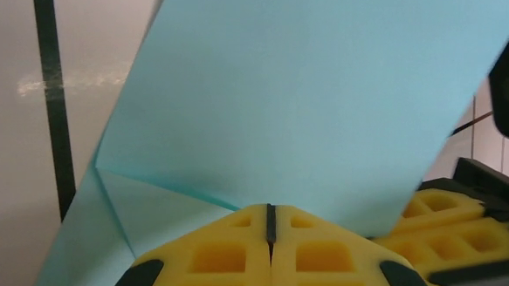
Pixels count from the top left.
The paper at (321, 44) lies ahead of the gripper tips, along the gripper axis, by 3.1 centimetres.
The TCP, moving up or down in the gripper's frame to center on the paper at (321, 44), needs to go 4.0 centimetres up.
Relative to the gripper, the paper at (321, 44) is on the right.
